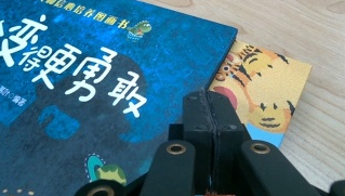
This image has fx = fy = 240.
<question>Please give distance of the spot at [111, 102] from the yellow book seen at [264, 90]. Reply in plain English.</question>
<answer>In the real scene, the spot at [111, 102] and the yellow book seen at [264, 90] are separated by 7.4 centimetres, point to point.</answer>
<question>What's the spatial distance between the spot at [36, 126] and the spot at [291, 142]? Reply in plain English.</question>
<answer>The vector from the spot at [36, 126] to the spot at [291, 142] has a length of 12.3 centimetres.</answer>
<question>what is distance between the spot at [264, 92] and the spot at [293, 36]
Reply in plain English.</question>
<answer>The distance of the spot at [264, 92] from the spot at [293, 36] is about 6.6 centimetres.</answer>
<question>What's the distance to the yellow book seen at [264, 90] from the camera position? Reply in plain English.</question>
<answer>The estimated depth of the yellow book seen at [264, 90] from the camera is 11.6 centimetres.</answer>
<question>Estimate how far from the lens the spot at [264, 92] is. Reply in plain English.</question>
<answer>In camera coordinates, the spot at [264, 92] has a depth of 11.6 centimetres.</answer>
